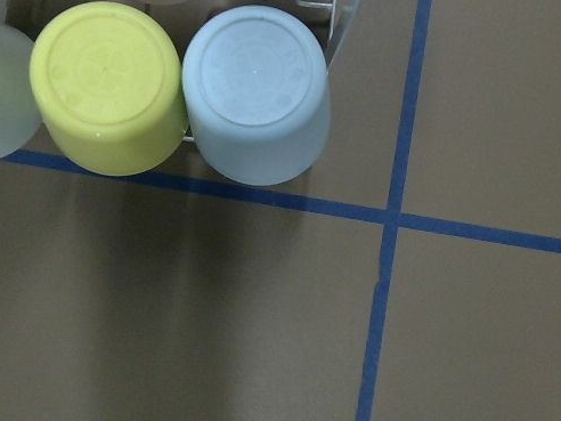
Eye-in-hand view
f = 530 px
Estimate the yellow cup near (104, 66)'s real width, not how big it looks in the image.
In reality, the yellow cup near (104, 66) is 2.2 inches wide.
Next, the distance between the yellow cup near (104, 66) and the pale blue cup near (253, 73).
The real-world distance between the yellow cup near (104, 66) and the pale blue cup near (253, 73) is approximately 2.3 inches.
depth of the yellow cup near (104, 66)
The distance between the camera and the yellow cup near (104, 66) comes out to 8.2 inches.
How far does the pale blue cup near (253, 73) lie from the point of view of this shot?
The range from the camera to the pale blue cup near (253, 73) is 8.2 inches.
